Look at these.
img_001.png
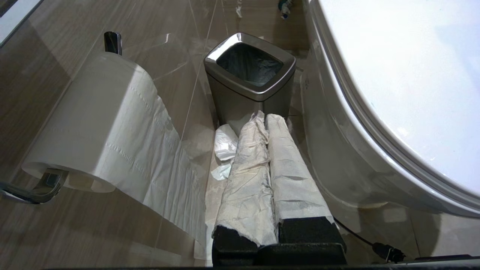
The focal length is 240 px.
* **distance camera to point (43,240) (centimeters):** 23.4
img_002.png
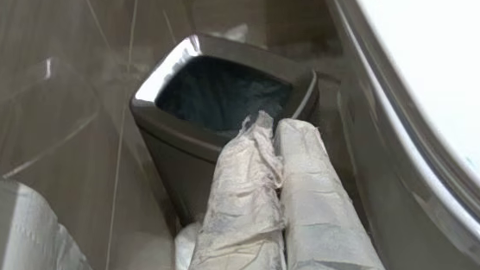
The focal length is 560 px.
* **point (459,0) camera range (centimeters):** 54.0
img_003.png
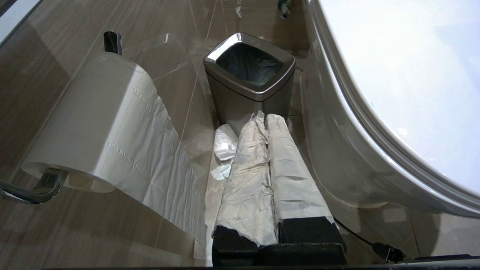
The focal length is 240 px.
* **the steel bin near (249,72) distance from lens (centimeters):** 76.2
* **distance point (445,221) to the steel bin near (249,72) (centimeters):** 72.5
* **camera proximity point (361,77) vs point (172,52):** point (361,77)
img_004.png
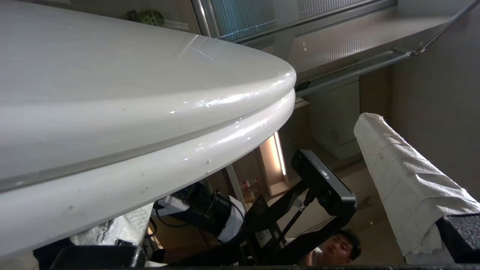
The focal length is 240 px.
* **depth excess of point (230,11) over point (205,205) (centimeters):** 87.2
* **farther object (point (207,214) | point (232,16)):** point (232,16)
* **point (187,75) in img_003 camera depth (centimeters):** 58.8
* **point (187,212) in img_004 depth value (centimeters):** 64.1
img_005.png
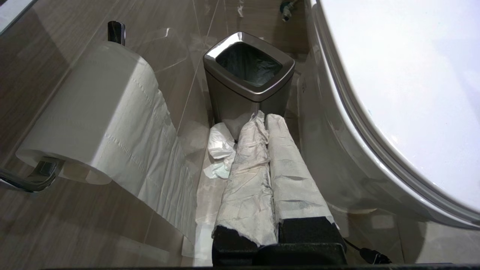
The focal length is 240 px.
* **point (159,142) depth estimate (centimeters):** 26.5
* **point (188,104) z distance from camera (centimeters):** 62.0
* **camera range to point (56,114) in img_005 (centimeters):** 16.8
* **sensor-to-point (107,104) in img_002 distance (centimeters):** 70.1
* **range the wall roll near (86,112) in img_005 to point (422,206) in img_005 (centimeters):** 41.3
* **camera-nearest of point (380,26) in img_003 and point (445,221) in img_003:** point (380,26) in img_003
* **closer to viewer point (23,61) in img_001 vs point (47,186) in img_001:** point (47,186) in img_001
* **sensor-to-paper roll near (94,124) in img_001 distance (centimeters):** 18.0
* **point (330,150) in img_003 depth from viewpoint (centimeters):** 64.4
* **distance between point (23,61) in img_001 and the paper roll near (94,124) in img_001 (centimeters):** 9.3
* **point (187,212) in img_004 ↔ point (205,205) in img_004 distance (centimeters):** 4.9
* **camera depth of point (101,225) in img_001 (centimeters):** 31.5
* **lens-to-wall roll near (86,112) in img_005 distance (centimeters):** 17.5
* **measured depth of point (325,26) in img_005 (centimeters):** 48.8
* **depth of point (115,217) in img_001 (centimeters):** 34.3
